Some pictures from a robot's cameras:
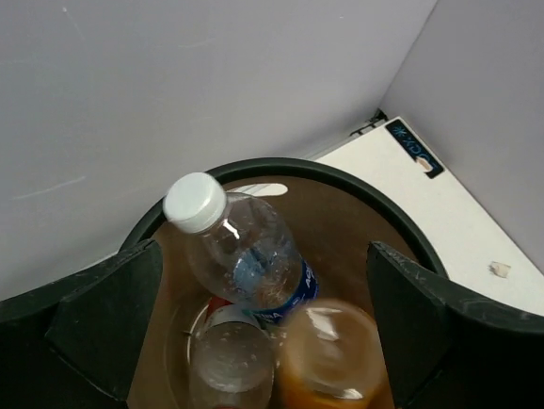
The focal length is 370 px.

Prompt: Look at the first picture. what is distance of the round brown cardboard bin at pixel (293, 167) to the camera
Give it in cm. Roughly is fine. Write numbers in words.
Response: twenty-three centimetres

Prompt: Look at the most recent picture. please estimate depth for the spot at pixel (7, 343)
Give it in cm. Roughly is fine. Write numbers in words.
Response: seven centimetres

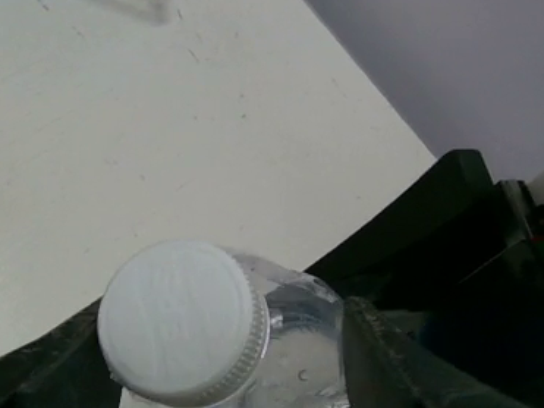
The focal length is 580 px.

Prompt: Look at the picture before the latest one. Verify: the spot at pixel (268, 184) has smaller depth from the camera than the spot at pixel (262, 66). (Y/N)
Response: Y

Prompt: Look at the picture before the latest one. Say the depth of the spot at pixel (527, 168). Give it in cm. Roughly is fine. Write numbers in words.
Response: forty-five centimetres

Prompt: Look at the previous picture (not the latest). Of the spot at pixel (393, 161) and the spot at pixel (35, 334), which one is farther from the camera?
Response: the spot at pixel (393, 161)

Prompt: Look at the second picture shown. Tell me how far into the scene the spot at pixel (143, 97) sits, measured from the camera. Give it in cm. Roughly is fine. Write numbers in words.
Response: forty-seven centimetres

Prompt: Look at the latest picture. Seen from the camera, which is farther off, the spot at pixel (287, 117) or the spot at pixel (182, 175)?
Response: the spot at pixel (287, 117)

